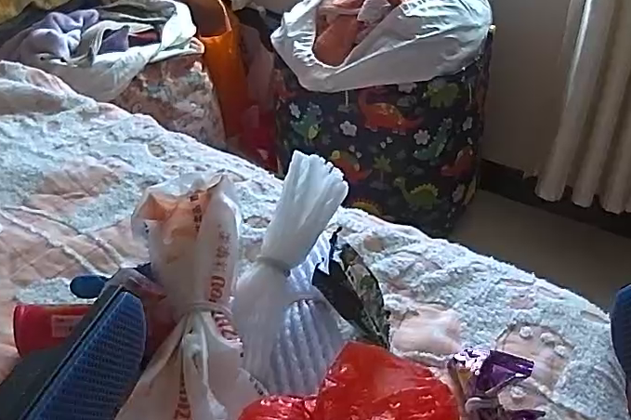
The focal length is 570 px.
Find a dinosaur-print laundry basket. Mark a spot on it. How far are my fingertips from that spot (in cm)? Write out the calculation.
Where the fingertips would meet: at (368, 287), depth: about 13.1 cm
Dinosaur-print laundry basket: at (404, 144), depth: about 125.5 cm
Forward = object depth - fingertip depth = 125.5 - 13.1 = 112.4 cm
Right of the fingertips: about 7.7 cm
Down from the fingertips: about -2.2 cm
Straight-line distance = sqrt(forward^2 + right^2 + down^2) = sqrt(112.4^2 + 7.7^2 + (-2.2)^2) = 112.7 cm
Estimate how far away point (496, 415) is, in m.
0.292
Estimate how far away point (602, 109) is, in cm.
132.1
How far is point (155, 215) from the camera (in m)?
0.300
